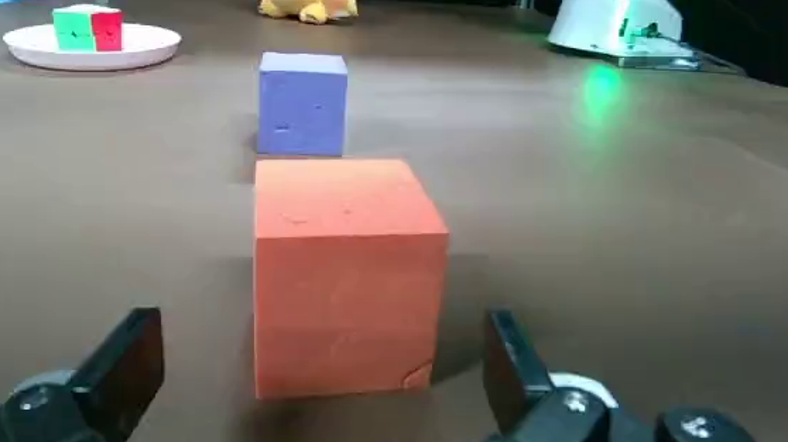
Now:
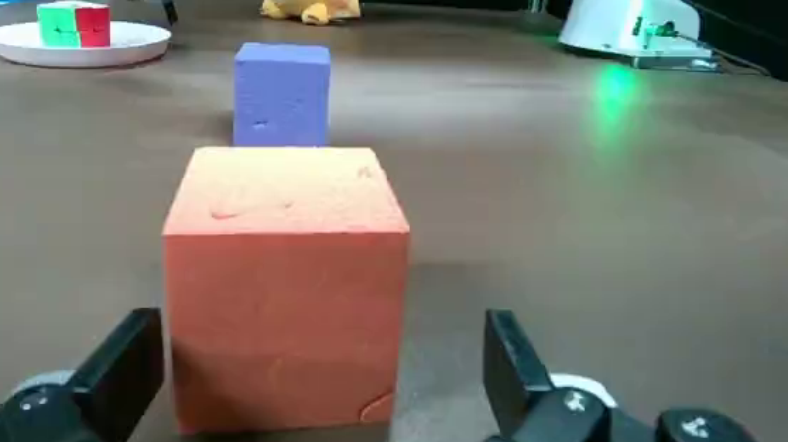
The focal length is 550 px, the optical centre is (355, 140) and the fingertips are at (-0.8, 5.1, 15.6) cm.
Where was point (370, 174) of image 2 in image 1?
[409, 184]
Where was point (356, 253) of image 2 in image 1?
[406, 250]
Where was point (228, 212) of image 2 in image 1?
[301, 218]
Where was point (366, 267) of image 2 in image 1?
[414, 262]
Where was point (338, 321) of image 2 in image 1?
[389, 305]
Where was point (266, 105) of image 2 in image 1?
[288, 111]
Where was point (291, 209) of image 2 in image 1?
[351, 215]
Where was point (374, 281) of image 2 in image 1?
[420, 273]
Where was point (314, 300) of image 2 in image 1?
[371, 288]
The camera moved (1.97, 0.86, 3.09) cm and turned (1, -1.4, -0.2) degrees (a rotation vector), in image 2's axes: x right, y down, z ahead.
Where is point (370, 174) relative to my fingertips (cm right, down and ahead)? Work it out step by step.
In image 1: (409, 184)
Lens distortion: small
Corrected for the turn = (409, 184) rotated by (-1, 1.4, 0.2) degrees = (423, 194)
Parallax in x = 423 - 370 = 53 px
Pixels from centre = 423 - 355 = 68 px
Depth = (focal length · move right - pixels from centre · move ahead) / parallax = (550 · 1.97 - 68 · 3.09) / 53 = (1083.5 - 210.12) / 53 = 873.38 / 53 = 16.5 cm
Right of the camera = (x - centre x) · depth / focal length = (370 - 355) · 16.5 / 550 = 0.5 cm
Down from the camera = (y - centre y) · depth / focal length = (174 - 140) · 16.5 / 550 = 1.0 cm
From the fingertips = (right, down, depth) - fingertips = (0.5, 1.0, 16.5) - (-0.8, 5.1, 15.6) = (1.3, -4.1, 0.9) cm
If I closed now, would that point be between the fingertips? no
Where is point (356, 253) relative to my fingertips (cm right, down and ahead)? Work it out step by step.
In image 1: (406, 250)
Lens distortion: small
Corrected for the turn = (406, 250) rotated by (-1, 1.4, 0.2) degrees = (419, 261)
Parallax in x = 419 - 356 = 63 px
Pixels from centre = 419 - 355 = 64 px
Depth = (focal length · move right - pixels from centre · move ahead) / parallax = (550 · 1.97 - 64 · 3.09) / 63 = (1083.5 - 197.76) / 63 = 885.74 / 63 = 14.1 cm
Right of the camera = (x - centre x) · depth / focal length = (356 - 355) · 14.1 / 550 = 0.0 cm
Down from the camera = (y - centre y) · depth / focal length = (253 - 140) · 14.1 / 550 = 2.9 cm
From the fingertips = (right, down, depth) - fingertips = (0.0, 2.9, 14.1) - (-0.8, 5.1, 15.6) = (0.8, -2.2, -1.5) cm
If I closed now, would that point be between the fingertips? no
